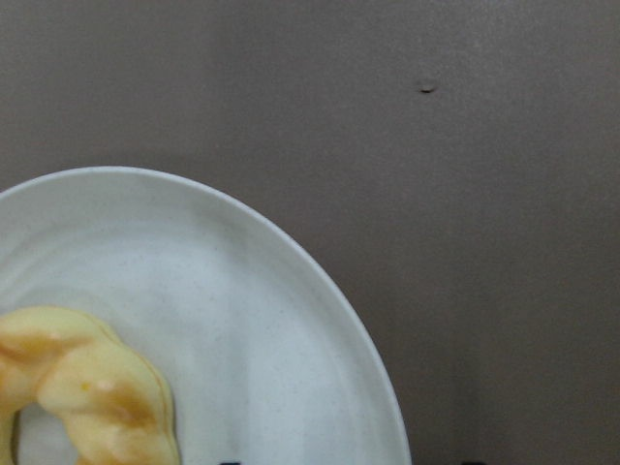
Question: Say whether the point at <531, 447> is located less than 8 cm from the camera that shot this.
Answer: No.

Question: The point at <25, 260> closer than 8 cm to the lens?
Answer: No.

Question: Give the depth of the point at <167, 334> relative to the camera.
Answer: 16.9 cm.

